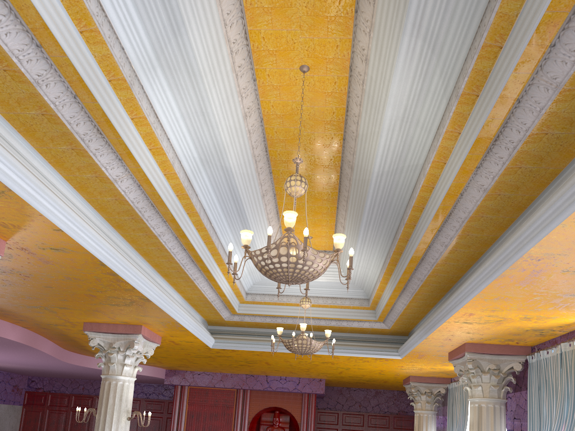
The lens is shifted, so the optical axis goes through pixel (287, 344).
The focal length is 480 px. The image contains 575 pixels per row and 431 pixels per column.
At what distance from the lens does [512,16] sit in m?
2.79

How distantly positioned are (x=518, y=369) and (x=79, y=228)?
22.4ft

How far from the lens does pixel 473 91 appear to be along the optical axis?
342 cm

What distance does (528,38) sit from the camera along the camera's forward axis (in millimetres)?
2709

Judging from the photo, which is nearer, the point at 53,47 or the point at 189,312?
the point at 53,47

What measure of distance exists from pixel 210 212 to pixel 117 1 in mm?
3045

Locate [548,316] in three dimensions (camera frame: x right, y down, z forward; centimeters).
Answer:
(325, -35, 598)

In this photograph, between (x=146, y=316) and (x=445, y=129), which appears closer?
(x=445, y=129)

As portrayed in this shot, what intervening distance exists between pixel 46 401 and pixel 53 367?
454 centimetres

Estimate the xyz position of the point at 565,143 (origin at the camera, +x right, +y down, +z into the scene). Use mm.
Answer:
(2005, -1448, 3466)

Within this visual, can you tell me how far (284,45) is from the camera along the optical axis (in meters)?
4.21

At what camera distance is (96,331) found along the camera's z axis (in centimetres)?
832

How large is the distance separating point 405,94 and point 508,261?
1714 mm

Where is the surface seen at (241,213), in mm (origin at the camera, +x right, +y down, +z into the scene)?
(-614, -1762, 6455)

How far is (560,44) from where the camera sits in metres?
2.70

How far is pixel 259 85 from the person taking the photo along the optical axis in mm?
4709

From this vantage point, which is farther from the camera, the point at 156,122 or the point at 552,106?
the point at 156,122

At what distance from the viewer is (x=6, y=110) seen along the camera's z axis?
3512mm

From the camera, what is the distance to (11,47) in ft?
9.63

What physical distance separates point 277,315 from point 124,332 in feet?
9.88

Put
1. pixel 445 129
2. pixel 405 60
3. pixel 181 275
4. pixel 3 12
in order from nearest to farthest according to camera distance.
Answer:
pixel 3 12 → pixel 405 60 → pixel 445 129 → pixel 181 275

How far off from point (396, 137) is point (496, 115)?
1346 mm

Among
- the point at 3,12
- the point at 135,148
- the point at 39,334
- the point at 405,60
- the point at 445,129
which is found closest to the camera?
the point at 3,12
